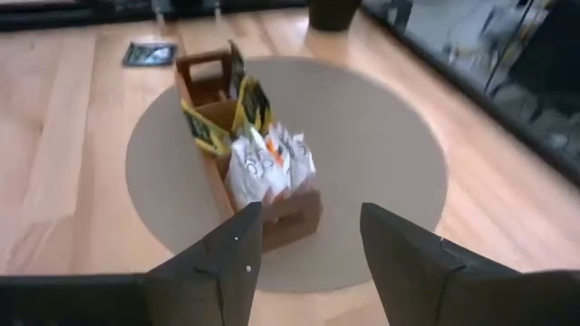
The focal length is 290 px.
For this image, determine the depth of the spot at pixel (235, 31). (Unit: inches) About 21.4 in.
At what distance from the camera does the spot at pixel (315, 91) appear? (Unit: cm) About 43.6 cm.
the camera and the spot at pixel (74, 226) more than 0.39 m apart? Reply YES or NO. NO.
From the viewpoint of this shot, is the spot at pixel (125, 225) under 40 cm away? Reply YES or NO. YES.
